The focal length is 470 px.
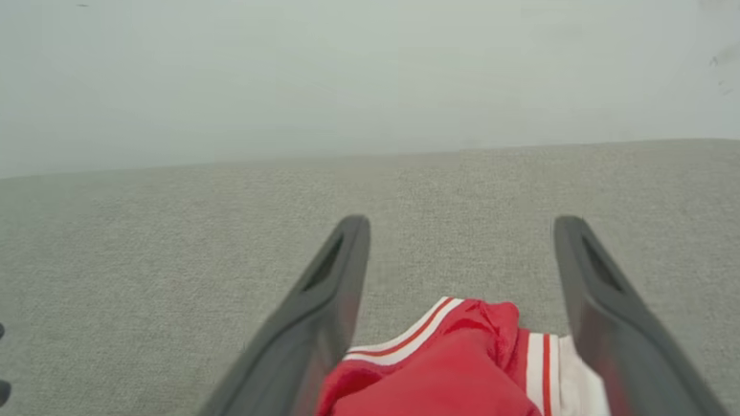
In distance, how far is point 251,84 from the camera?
708 mm

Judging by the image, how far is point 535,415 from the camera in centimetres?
18.8

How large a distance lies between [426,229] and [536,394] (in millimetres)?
170

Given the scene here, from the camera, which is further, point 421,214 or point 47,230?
point 47,230

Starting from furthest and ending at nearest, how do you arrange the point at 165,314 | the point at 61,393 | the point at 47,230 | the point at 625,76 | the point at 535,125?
the point at 535,125
the point at 625,76
the point at 47,230
the point at 165,314
the point at 61,393

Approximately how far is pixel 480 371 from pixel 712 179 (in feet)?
1.044

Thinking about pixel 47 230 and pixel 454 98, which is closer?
pixel 47 230

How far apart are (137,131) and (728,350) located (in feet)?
2.687

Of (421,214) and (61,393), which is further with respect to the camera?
(421,214)

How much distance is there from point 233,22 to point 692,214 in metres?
0.604

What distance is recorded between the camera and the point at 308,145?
74.7 centimetres

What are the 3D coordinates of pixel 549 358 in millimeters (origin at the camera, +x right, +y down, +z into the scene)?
(97, 83, 243)

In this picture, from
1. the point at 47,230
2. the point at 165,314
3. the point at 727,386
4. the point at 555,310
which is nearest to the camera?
the point at 727,386

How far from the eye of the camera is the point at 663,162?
0.402m

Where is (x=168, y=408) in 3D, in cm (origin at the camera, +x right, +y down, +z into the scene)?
(-11.3, 11.5, 28.9)

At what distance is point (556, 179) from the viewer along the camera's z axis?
1.330 feet

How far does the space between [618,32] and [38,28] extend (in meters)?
0.802

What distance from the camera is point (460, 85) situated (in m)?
0.641

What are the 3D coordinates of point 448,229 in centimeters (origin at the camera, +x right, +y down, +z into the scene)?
(6.2, 1.7, 36.7)

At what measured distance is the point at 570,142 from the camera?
65.4cm

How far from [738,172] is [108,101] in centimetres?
83.9

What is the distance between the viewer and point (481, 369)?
0.685ft

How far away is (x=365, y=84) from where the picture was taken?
2.204ft
